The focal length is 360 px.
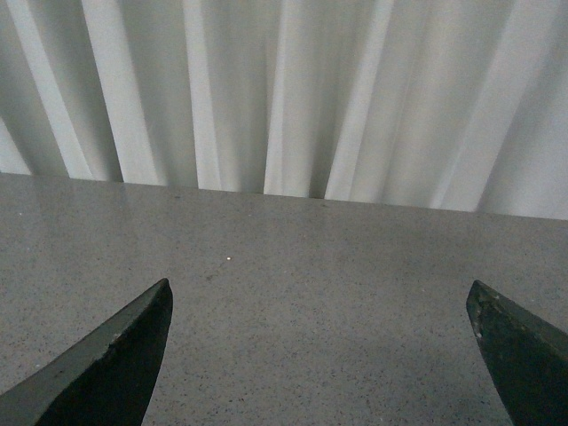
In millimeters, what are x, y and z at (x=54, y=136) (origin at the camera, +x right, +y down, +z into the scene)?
(-443, -159, 679)

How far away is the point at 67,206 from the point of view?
639 millimetres

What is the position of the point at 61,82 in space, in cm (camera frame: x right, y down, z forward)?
(-37.6, -22.9, 59.4)

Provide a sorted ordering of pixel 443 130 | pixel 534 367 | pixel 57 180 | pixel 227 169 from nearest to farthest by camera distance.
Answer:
1. pixel 534 367
2. pixel 443 130
3. pixel 227 169
4. pixel 57 180

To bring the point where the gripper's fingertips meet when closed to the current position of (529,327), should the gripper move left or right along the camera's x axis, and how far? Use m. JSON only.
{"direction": "right", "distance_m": 0.046}

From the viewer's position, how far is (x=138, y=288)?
18.25 inches

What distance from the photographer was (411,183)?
0.664m

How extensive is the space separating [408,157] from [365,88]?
0.159 meters

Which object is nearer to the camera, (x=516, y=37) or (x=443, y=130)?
(x=516, y=37)

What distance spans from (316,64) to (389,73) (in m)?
0.112

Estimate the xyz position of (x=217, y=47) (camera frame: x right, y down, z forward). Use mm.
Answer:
(-100, -260, 537)

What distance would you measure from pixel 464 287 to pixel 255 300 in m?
0.289

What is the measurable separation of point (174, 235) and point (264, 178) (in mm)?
232

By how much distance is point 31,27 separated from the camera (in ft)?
1.778

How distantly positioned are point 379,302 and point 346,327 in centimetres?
6.5

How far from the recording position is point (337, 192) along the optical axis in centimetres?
67.9

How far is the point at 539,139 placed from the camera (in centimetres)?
58.1

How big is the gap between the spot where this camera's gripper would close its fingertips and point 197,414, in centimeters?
29.2

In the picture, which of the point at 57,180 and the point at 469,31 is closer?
the point at 469,31

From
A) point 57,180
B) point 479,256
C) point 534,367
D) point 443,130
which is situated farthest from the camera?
point 57,180

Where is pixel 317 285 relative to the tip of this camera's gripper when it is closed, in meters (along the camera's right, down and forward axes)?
(0.037, 0.070, 0.381)

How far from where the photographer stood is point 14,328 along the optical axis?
0.402 meters

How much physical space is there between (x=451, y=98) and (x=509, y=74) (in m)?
0.082

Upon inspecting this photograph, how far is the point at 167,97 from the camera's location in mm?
626

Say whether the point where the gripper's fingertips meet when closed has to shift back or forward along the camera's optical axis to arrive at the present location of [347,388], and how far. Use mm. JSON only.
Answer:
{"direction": "forward", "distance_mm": 253}

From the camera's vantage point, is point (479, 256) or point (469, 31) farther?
point (479, 256)

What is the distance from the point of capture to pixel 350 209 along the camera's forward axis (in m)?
0.664
